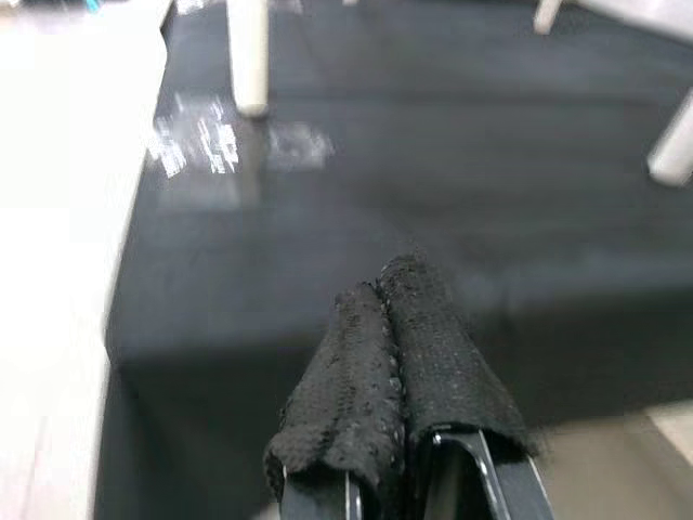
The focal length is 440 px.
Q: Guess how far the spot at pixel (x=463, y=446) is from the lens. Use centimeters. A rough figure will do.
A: It's roughly 6 centimeters from the lens.
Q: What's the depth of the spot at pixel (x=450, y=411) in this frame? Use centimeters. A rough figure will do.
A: The depth is 6 centimeters.
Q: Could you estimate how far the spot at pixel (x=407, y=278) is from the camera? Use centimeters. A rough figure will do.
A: Looks like 8 centimeters.
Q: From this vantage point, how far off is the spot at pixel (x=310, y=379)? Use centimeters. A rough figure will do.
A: It's roughly 7 centimeters from the lens.
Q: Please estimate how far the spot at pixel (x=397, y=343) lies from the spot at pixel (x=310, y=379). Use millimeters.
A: Around 15 millimeters, point to point.
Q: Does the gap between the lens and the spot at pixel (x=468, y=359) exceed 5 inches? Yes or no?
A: No
